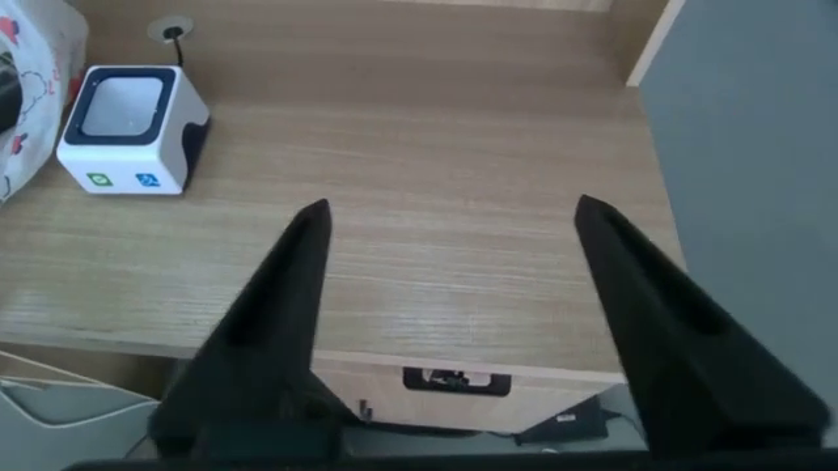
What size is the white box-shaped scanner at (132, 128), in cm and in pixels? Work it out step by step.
Physical size ≈ 12.5 cm
Edges: (131, 192), (134, 65)
Size in the image = √((134 − 131)² + (192 − 65)²) = 127 px
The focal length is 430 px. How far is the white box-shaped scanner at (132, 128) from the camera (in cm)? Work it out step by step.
Depth = focal length × physical size / size in the image = 430 × 12.5 / 127 = 42.3 cm
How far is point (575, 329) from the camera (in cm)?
36.2
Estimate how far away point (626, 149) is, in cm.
46.3
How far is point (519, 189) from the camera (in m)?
0.435
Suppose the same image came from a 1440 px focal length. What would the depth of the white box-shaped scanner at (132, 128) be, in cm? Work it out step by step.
Depth = focal length × physical size / size in the image = 1440 × 12.5 / 127 = 141.7 cm
